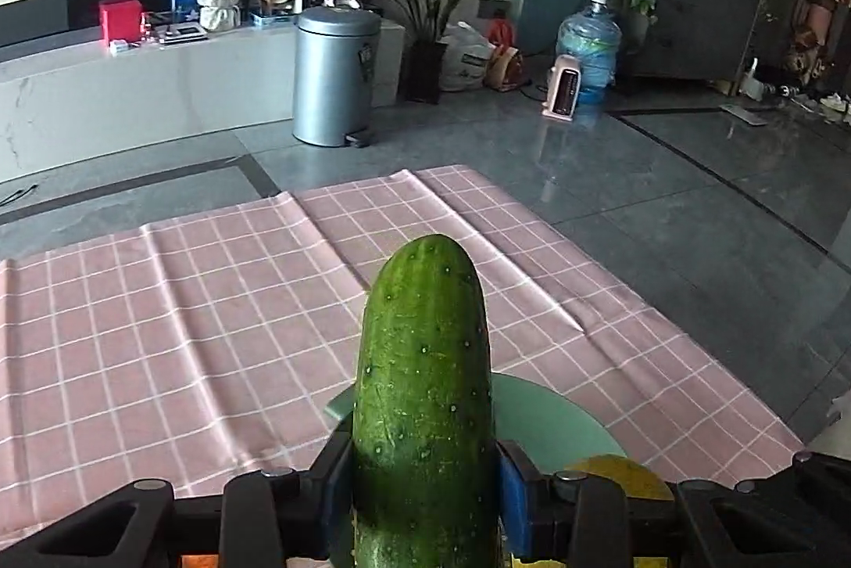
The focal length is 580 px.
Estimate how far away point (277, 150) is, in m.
1.65
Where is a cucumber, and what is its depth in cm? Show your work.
Position in the image: (423, 413)
Edge pixels: (352, 426), (495, 421)
Size in pixels = sqrt((495 - 352)^2 + (426 - 421)^2) = 143 px
Physical size ≈ 3.5 cm
Depth = focal length * physical size / size in pixels = 580 * 3.5 / 143 = 14.2 cm
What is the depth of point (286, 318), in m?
0.52
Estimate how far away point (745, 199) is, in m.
1.95
